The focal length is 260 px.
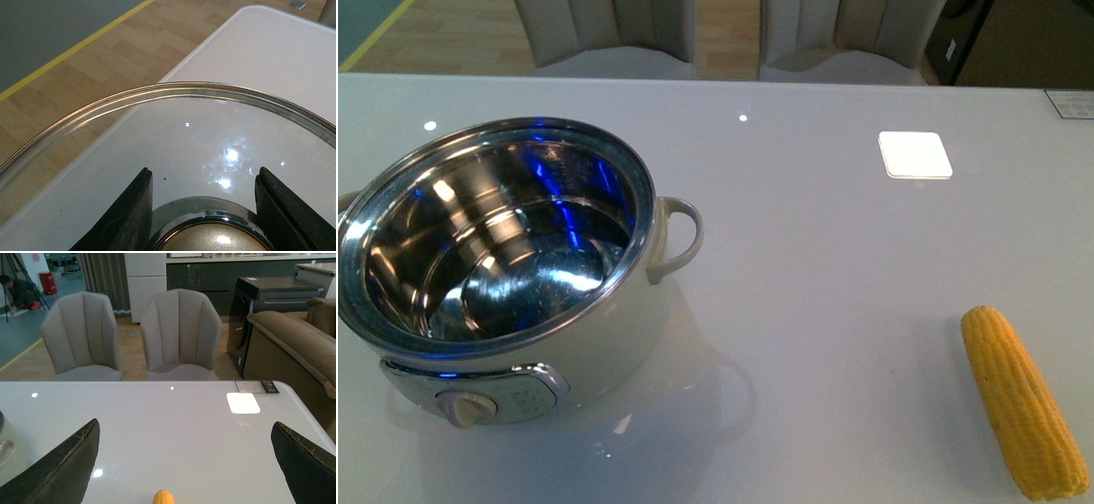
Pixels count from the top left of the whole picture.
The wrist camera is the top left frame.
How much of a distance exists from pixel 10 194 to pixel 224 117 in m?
0.139

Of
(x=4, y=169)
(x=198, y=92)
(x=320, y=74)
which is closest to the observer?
(x=4, y=169)

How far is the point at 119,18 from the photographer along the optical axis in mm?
1899

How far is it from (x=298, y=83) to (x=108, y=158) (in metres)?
0.329

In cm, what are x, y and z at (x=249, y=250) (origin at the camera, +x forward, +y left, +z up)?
(7.1, -2.3, -3.5)

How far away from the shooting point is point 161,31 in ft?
5.868

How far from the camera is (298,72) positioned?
0.411 metres

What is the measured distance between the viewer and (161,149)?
0.197 m

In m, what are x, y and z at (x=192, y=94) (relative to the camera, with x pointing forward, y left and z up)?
(0.172, -0.016, 0.021)

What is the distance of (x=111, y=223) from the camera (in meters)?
0.071

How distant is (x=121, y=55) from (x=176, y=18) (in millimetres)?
551

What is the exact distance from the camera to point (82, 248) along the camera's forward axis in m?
0.063

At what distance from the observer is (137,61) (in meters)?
1.598

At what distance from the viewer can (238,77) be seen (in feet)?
1.322

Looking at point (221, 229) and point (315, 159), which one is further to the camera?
point (315, 159)

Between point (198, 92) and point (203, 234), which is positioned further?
point (198, 92)

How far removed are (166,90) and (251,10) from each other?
43.8cm
